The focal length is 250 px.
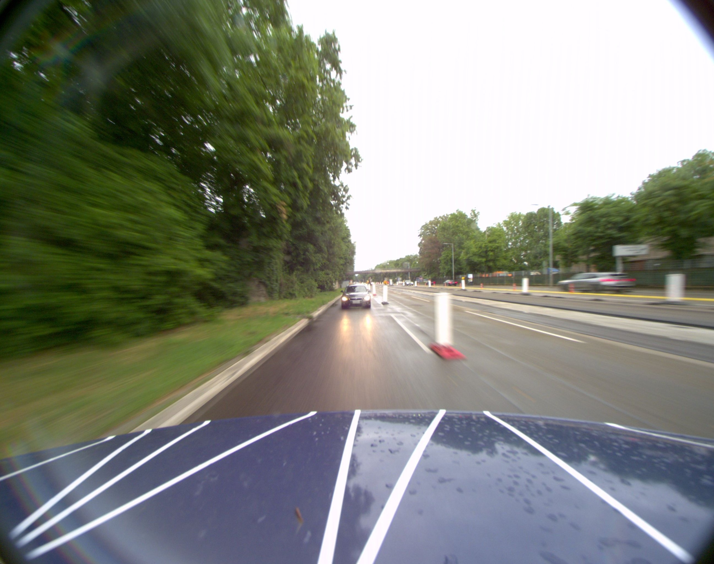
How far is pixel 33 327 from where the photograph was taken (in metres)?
4.75

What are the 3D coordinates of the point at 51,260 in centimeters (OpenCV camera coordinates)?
(-573, -45, 469)

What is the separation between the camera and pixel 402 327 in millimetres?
8301

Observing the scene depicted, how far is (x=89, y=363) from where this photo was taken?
477cm

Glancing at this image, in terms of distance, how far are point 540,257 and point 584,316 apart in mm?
84278

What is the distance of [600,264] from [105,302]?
3848 centimetres

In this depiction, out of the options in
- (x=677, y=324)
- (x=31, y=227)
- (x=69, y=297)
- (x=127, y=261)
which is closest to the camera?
(x=31, y=227)

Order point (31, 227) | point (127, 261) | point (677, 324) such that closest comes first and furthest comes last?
point (31, 227) < point (127, 261) < point (677, 324)

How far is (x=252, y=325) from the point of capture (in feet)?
30.4

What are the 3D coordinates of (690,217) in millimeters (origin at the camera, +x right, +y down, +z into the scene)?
(24807, -5034, 18714)

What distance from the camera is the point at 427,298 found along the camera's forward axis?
62.5ft

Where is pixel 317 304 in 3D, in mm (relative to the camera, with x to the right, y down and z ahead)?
(-2506, 1226, 15225)

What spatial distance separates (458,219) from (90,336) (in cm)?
7402

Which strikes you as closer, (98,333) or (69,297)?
(69,297)

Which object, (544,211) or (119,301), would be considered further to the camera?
(544,211)

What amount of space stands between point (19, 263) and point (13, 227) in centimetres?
93

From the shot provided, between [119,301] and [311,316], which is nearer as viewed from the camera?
[119,301]

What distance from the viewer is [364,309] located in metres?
13.4

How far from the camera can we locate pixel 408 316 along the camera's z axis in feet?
34.4

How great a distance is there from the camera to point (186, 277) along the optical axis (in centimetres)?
635

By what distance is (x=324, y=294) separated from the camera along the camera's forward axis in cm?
2862

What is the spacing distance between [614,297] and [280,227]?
1779 cm

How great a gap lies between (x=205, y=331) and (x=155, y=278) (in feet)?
6.68
